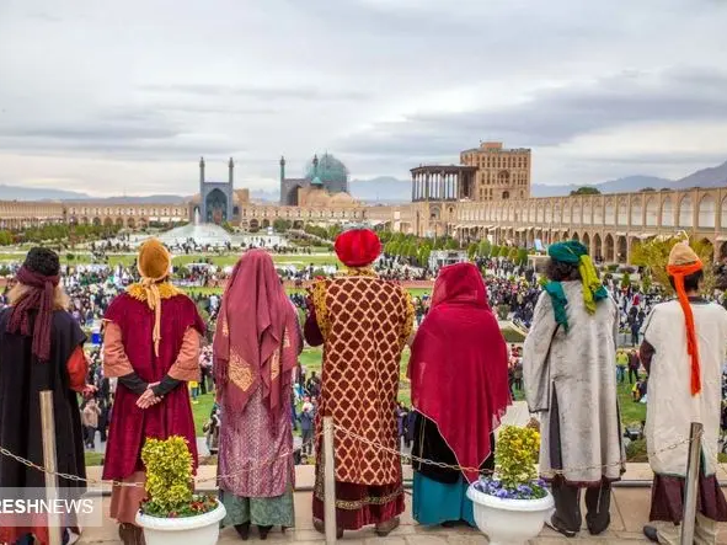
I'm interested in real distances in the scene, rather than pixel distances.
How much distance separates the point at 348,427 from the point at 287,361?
34 centimetres

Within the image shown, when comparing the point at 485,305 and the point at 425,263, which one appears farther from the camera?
the point at 425,263

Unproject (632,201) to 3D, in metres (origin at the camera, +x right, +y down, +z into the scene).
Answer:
(9.02, -2.39, 29.35)

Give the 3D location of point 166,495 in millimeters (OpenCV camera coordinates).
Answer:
(-608, 687, 2679)

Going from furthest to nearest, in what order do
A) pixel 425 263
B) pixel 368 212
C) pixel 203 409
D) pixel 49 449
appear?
pixel 368 212 > pixel 425 263 > pixel 203 409 > pixel 49 449

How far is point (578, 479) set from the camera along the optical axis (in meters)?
3.26

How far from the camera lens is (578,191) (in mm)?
59016

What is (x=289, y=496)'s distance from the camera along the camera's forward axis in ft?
10.6

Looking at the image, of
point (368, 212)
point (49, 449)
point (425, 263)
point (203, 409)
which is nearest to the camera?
point (49, 449)

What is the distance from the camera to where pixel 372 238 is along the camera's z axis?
336 centimetres

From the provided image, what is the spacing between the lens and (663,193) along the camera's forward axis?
27294 mm

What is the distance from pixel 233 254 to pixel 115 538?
1413 inches

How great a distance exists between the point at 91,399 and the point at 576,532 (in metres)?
5.85

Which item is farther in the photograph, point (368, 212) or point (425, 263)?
point (368, 212)

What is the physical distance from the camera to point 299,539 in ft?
10.5

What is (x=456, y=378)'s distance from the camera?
10.7 ft

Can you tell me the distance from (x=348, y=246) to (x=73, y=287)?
18555 millimetres

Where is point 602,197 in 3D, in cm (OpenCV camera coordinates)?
(869, -273, 3189)

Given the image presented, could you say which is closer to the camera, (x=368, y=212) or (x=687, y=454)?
(x=687, y=454)

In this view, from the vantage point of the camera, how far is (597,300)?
3341mm

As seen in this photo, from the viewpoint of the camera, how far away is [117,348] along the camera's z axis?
3.16m

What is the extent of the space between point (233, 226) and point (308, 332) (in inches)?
2910

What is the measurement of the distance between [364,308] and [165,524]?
1.08 m
